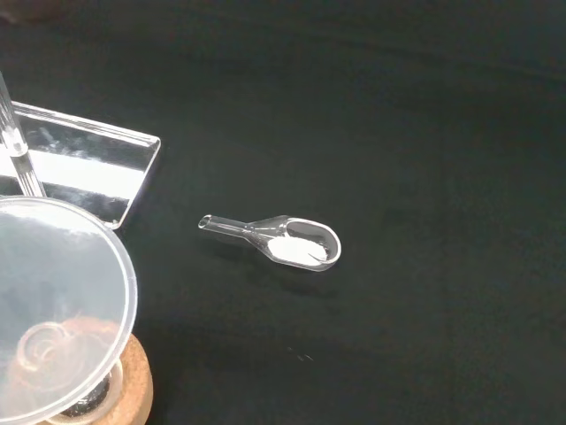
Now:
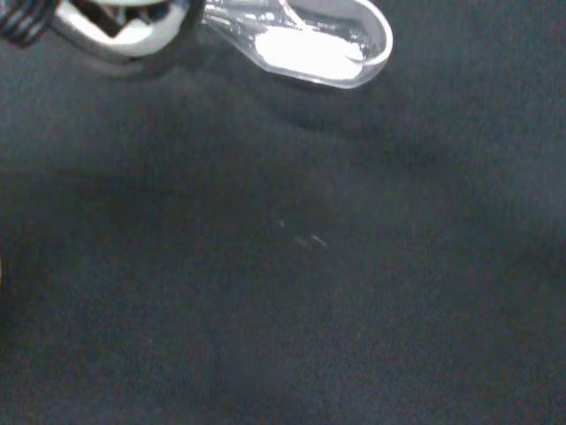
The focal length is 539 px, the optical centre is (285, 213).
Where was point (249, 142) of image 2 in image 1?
[270, 303]
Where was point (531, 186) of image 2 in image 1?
[412, 322]
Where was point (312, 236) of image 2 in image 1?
[306, 354]
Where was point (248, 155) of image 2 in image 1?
[270, 311]
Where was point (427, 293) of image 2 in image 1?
[363, 381]
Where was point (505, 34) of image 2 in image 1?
[398, 235]
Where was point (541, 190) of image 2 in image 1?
[417, 324]
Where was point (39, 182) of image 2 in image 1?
[165, 331]
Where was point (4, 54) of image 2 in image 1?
[134, 257]
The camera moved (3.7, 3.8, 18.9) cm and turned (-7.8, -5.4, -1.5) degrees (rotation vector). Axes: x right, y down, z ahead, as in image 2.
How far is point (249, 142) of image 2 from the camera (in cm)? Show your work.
Same point in image 1: (270, 303)
Lens distortion: small
Without the rotation = (270, 303) rotated by (7.8, 5.4, 1.5) degrees = (319, 229)
Shift in y = 229 - 142 = 87 px
Pixels from centre = 229 - 213 = 16 px
Depth = (focal length · move down - pixels from centre · move ahead) / shift = (539 · 3.8 - 16 · 18.9) / 87 = (2048.2 - 302.4) / 87 = 1745.8 / 87 = 20.1 cm
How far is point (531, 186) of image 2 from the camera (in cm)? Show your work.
Same point in image 1: (412, 322)
Lens distortion: small
Without the rotation = (412, 322) rotated by (7.8, 5.4, 1.5) degrees = (462, 253)
Shift in x = 462 - 531 = -69 px
Pixels from centre = 462 - 285 = 177 px
Depth = (focal length · move right - pixels from centre · move ahead) / shift = (539 · 3.7 - 177 · 18.9) / (-69) = (1994.3 - 3345.3) / (-69) = -1351 / (-69) = 19.6 cm
